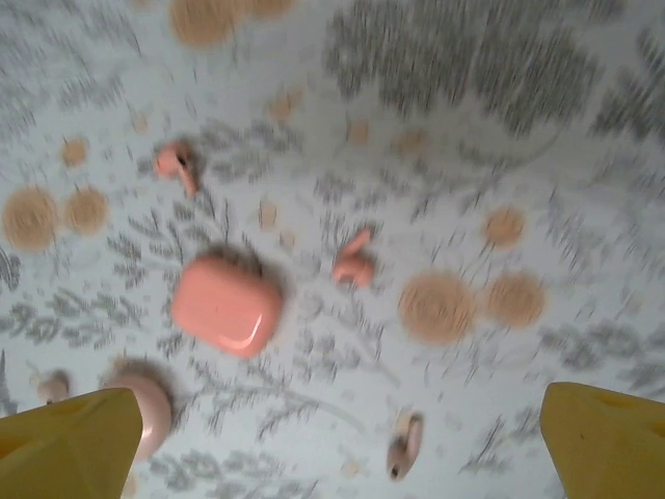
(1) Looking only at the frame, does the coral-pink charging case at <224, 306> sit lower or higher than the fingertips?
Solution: higher
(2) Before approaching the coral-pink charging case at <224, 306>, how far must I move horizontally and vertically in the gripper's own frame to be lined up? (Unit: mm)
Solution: left: 59 millimetres and down: 47 millimetres
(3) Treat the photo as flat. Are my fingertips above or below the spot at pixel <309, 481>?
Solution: above
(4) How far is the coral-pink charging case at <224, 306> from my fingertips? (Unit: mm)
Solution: about 137 millimetres
